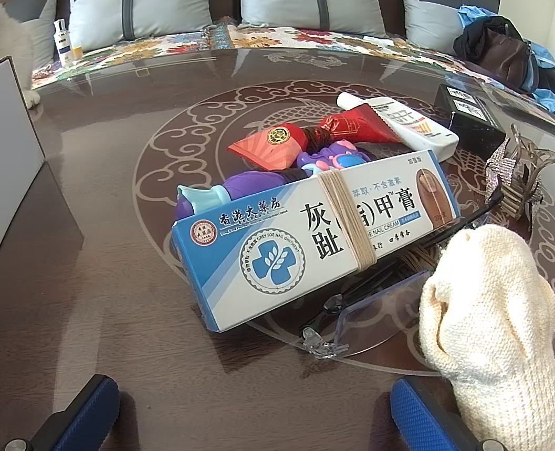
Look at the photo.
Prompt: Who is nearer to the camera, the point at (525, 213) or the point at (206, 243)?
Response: The point at (206, 243)

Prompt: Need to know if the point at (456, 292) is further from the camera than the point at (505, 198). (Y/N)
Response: N

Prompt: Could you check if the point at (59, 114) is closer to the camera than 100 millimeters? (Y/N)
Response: N

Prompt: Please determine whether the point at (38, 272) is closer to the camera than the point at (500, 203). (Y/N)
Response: Y

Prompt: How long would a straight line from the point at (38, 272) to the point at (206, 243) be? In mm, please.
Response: About 110 millimeters

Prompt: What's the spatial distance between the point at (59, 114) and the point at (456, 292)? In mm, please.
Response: About 402 millimeters

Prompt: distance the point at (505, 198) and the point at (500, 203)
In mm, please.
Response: About 6 millimeters

